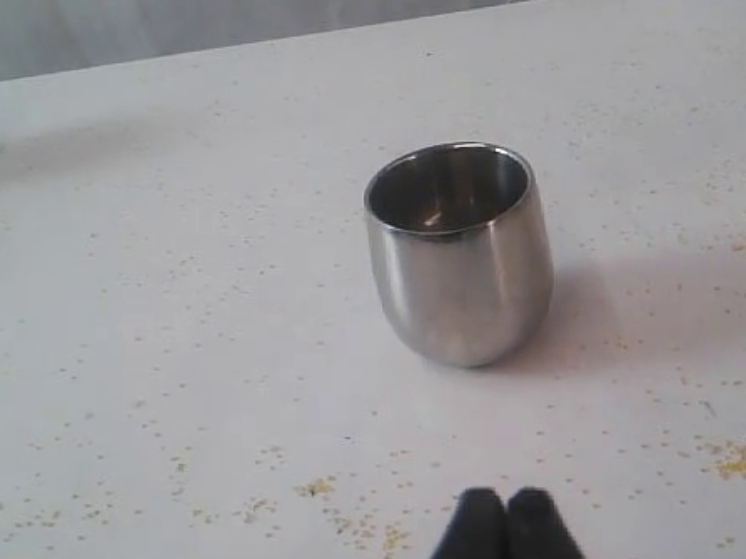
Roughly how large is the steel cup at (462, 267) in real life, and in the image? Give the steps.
Physical span ~ 9.4 cm
Endpoints: (438, 146), (483, 367)
Span in pixels = sqrt((483 - 438)**2 + (367 - 146)**2) = 226 px
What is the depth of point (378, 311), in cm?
38.9
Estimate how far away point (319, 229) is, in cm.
44.9
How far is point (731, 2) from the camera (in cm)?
62.2
